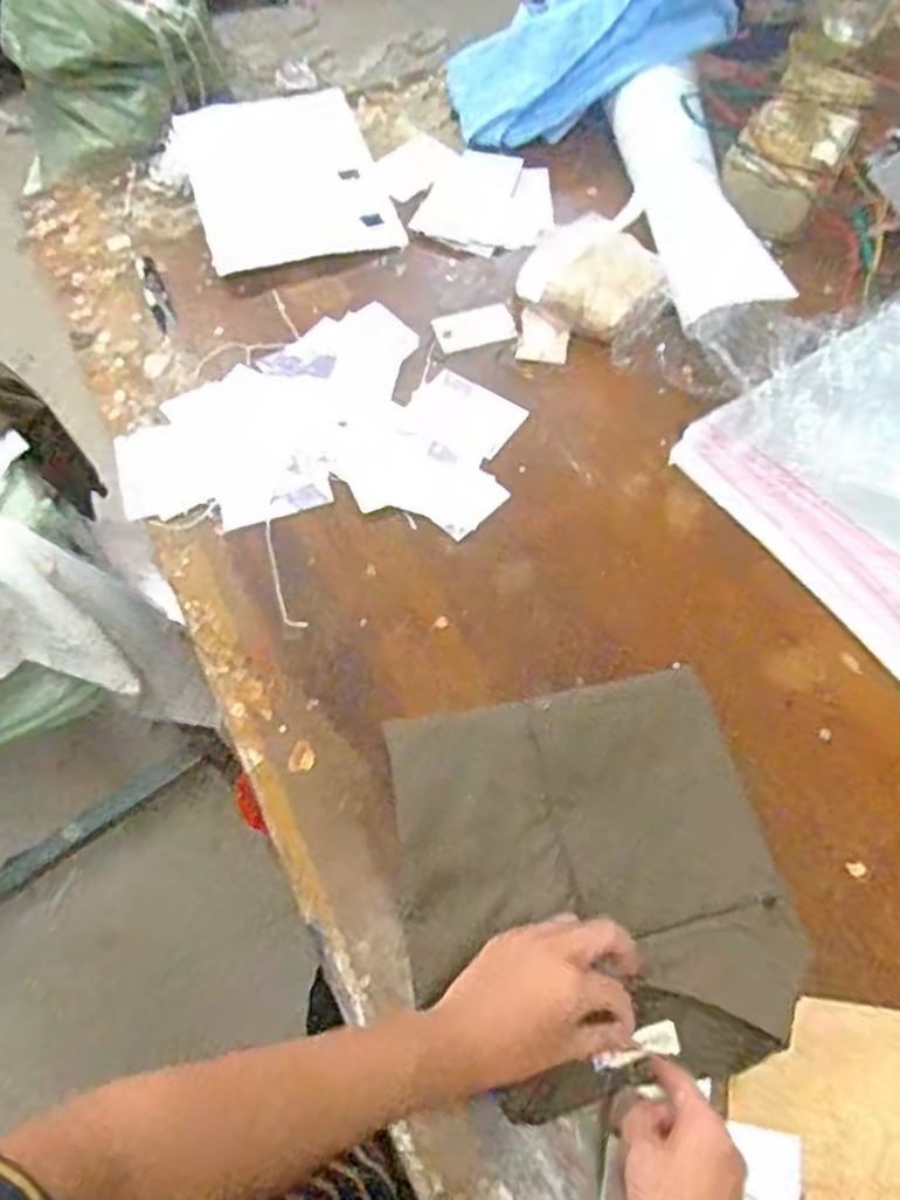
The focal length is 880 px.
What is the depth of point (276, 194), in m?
0.986
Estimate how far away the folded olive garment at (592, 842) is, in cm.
61.2
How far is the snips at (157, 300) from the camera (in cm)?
92.6
